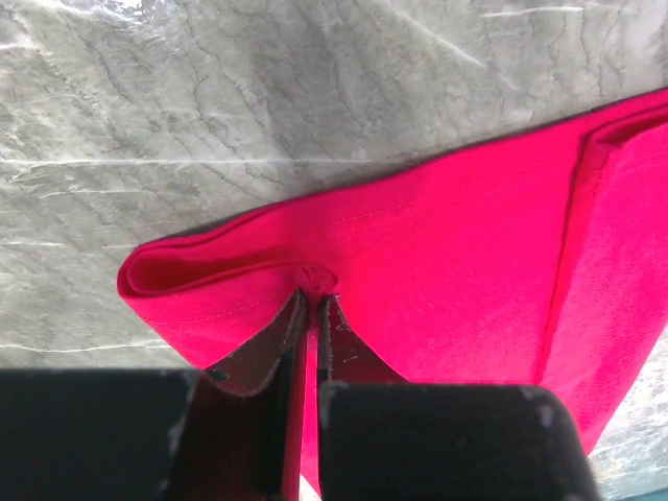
Q: Find the real distance, not the image one, between point (380,296) and point (378,221).
(A) 48 mm
(B) 69 mm
A: (A) 48 mm
Q: How far is point (380,296) beyond point (21,387) as seen from the camera?
(A) 165 mm
(B) 270 mm
A: (A) 165 mm
Q: Of point (108,238) and point (598,409), which has the smaller depth?
(A) point (598,409)
(B) point (108,238)
A: (B) point (108,238)
Q: Is point (378,221) more distant from the camera than 370 mm?
(A) Yes
(B) No
A: (B) No
Q: How much farther off is point (482,186) than point (41,423)?
(A) 129 mm
(B) 29 mm
(C) 61 mm
A: (A) 129 mm
